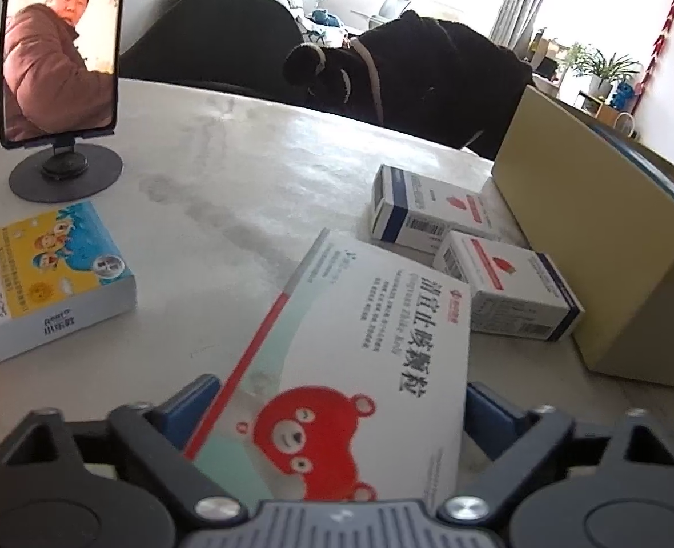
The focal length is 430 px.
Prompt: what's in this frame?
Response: A gripper is around a white box with a red bear on it, on a pale table with other small boxes, a screen on a round stand and a large yellowish box.

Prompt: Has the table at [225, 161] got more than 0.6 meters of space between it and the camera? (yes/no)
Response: no

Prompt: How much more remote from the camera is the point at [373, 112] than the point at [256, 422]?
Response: around 0.79 meters

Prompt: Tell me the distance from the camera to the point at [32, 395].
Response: around 0.13 meters

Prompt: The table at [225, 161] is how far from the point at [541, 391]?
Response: around 0.27 meters

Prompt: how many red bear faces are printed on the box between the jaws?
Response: Just one

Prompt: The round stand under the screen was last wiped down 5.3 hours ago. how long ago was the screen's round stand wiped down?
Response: It was wiped down 5.3 hours ago.

